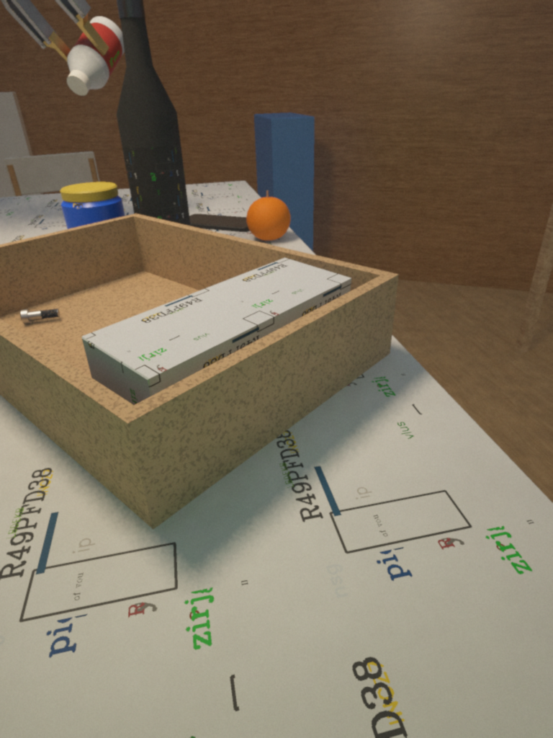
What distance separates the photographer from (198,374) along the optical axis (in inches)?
10.35

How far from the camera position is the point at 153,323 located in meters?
0.32

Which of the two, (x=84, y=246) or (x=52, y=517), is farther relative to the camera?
(x=84, y=246)

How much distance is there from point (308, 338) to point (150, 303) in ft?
0.92

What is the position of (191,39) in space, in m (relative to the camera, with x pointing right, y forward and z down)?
(-0.506, 2.790, -1.955)

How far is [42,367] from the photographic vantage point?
0.28m

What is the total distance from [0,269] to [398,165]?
8.838 ft

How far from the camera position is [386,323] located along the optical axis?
1.322 feet

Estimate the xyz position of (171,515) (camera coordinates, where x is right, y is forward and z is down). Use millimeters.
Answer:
(-61, 272, 85)

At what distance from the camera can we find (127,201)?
1054 mm

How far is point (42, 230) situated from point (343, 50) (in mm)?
2396

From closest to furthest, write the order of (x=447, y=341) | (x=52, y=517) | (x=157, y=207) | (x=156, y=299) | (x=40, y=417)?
(x=52, y=517)
(x=40, y=417)
(x=156, y=299)
(x=157, y=207)
(x=447, y=341)

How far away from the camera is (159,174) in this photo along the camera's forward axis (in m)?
0.61

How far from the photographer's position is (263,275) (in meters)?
0.39

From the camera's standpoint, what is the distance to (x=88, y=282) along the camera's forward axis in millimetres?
581

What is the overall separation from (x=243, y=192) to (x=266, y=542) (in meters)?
0.99

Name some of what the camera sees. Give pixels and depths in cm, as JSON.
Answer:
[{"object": "bolt", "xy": [38, 315], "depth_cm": 49.4}, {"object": "phone", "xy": [219, 223], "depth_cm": 82.8}]

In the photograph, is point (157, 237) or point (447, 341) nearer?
point (157, 237)
